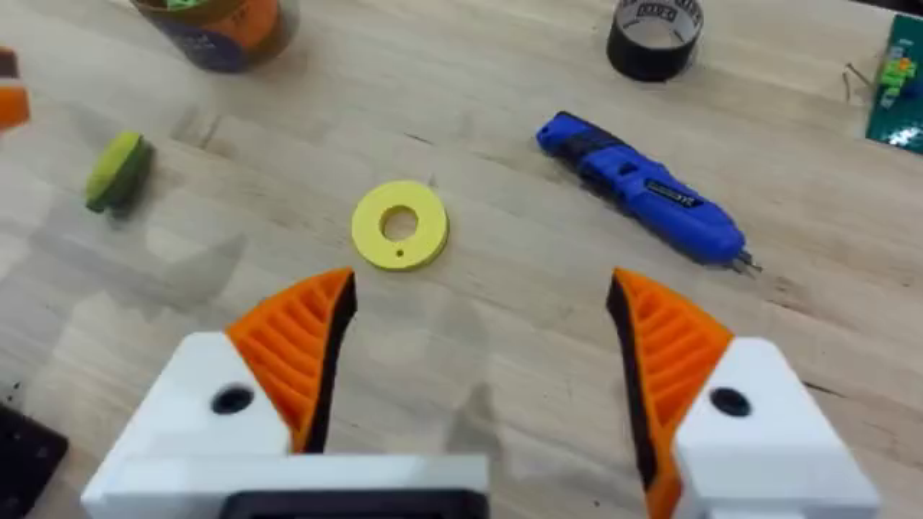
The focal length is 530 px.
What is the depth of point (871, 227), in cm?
47.5
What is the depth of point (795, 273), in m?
0.466
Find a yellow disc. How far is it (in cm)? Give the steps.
Pixel: (401, 195)
Edges: (352, 225), (447, 225)
Size in the image = 447 - 352 = 95 px
Physical size ≈ 9.0 cm
Distance = focal length × physical size / size in the image = 530 × 9.0 / 95 = 50.2 cm
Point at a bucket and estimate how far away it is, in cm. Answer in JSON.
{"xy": [225, 30], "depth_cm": 53.4}
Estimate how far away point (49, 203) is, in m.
0.546
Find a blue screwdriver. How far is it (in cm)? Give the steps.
Pixel: (623, 175)
Edges: (550, 121), (757, 270)
Size in the image = √((757 - 550)² + (270 - 121)²) = 255 px
Physical size ≈ 23.1 cm
Distance = focal length × physical size / size in the image = 530 × 23.1 / 255 = 48.0 cm
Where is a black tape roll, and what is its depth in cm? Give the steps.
Pixel: (652, 62)
Edges: (609, 41), (695, 41)
Size in the image = 695 - 609 = 86 px
Physical size ≈ 8.1 cm
Distance = focal length × physical size / size in the image = 530 × 8.1 / 86 = 49.9 cm
